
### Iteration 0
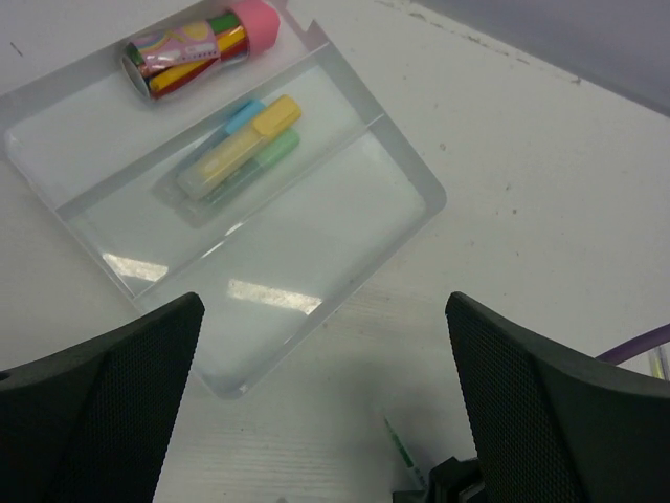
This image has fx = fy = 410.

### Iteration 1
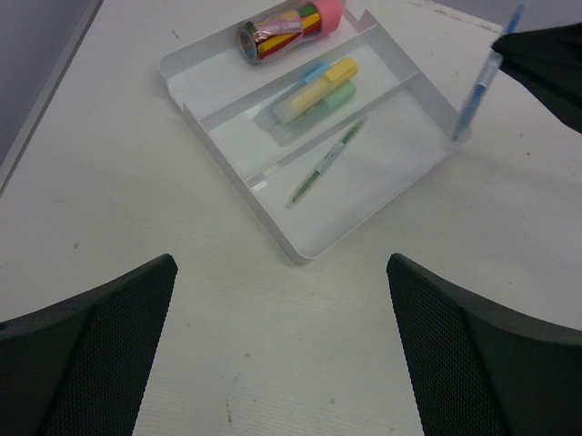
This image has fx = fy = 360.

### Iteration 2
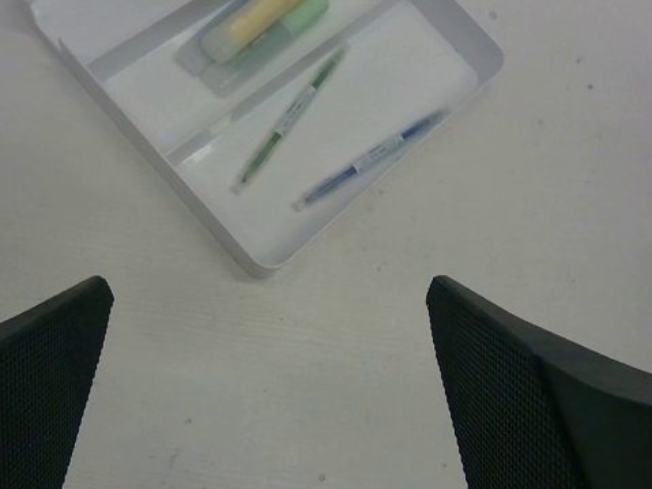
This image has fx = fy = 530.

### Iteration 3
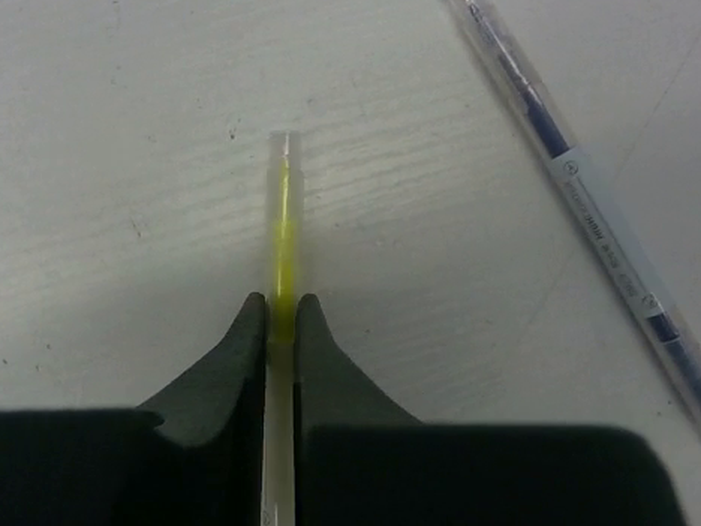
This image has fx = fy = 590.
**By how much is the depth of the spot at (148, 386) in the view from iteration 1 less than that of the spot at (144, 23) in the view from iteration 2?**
2.5in.

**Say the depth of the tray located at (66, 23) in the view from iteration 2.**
14.1in.

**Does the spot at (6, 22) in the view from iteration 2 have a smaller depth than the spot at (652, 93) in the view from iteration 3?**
No.

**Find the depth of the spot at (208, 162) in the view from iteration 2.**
14.4in.

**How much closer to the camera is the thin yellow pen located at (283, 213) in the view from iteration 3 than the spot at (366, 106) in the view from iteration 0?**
9.3in.

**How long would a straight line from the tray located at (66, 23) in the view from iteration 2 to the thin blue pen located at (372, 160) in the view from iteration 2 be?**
9.5in.

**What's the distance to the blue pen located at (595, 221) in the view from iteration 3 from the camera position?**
6.1in.

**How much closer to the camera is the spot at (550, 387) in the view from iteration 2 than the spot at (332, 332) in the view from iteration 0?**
10.7in.

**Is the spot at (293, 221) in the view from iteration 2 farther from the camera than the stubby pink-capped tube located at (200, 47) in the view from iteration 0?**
Yes.

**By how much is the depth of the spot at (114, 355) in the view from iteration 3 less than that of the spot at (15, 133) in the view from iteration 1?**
8.5in.

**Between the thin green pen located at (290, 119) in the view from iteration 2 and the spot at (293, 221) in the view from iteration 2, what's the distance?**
3.1in.

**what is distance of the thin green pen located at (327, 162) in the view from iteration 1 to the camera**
15.9in.

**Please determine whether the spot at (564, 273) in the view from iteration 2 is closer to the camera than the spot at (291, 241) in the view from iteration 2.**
No.

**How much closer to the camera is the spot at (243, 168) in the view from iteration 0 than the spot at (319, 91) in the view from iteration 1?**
2.4in.

